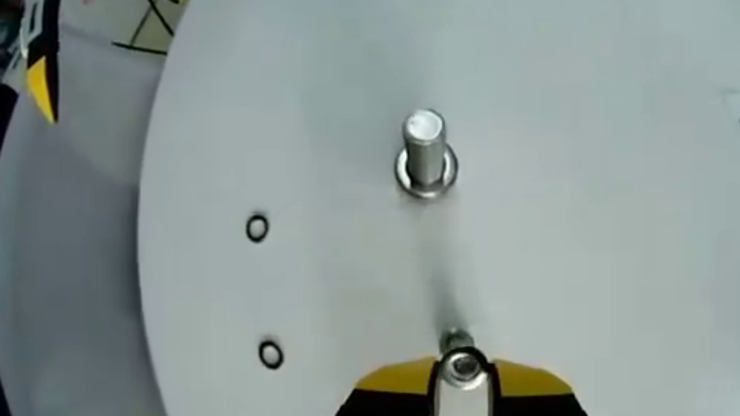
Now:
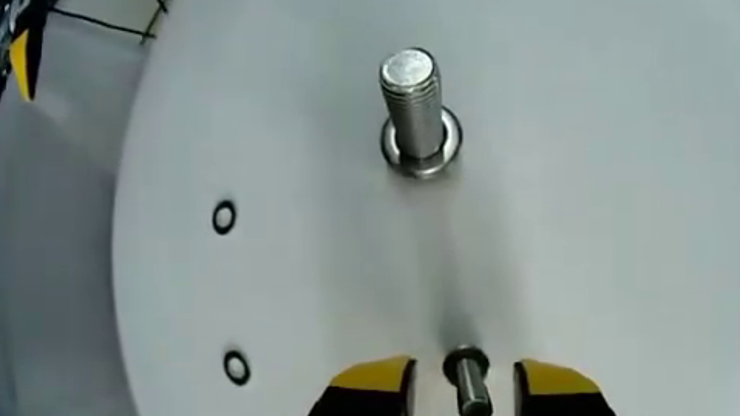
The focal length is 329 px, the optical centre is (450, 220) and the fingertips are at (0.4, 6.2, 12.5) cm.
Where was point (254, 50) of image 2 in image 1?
[269, 73]
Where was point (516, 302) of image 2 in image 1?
[502, 302]
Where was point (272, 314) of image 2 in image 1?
[304, 309]
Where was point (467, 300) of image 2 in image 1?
[464, 299]
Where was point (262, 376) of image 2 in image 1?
[293, 360]
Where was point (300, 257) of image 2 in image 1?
[327, 262]
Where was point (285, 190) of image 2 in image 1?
[311, 206]
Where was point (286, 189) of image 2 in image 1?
[312, 205]
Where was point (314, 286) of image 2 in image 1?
[340, 286]
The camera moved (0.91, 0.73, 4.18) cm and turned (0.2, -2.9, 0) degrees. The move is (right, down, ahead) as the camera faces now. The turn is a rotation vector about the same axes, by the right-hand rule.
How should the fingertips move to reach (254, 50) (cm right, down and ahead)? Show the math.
In image 1: (269, 73)
Lens distortion: too large to triangulate
Depth ≈ 17.4 cm
Right of the camera ≈ -13.5 cm
Down from the camera ≈ -11.7 cm
Offset = (right, down, depth) − fingertips = (-13.5, -11.7, 17.4) − (0.4, 6.2, 12.5) = (-13.9, -17.9, 4.9) cm
Between the fingers? no
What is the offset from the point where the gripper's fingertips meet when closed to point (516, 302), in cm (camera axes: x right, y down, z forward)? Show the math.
In image 1: (502, 302)
Lens distortion: small
Corrected for the turn = (502, 302) rotated by (-0.2, 2.9, 0) degrees = (519, 304)
Shift in x = 519 − 516 = 3 px, too small to triangulate
Depth ≈ 14.0 cm
Right of the camera = (x − centre x) × depth / focal length = (516 − 450) × 14.0 / 329 = 2.8 cm
Down from the camera = (y − centre y) × depth / focal length = (302 − 220) × 14.0 / 329 = 3.5 cm
Offset = (right, down, depth) − fingertips = (2.8, 3.5, 14.0) − (0.4, 6.2, 12.5) = (2.4, -2.7, 1.5) cm
Between the fingers? no
